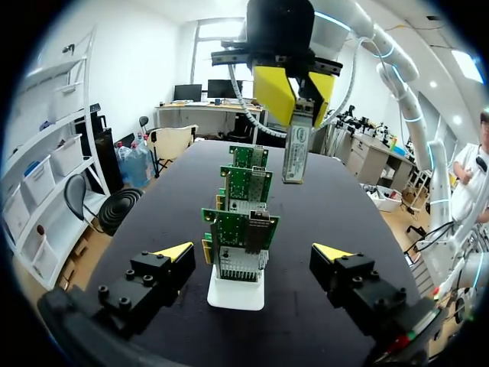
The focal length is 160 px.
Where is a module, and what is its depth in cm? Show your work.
Position in the image: (237, 244)
Opposite edges: (202, 214), (270, 214)
Apparent span = 270 − 202 = 68 px
True span ≈ 5.7 cm
Depth = focal length × true span / apparent span = 160 × 5.7 / 68 = 13.4 cm
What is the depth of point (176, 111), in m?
2.717
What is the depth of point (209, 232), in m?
0.291
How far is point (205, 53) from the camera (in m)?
2.282
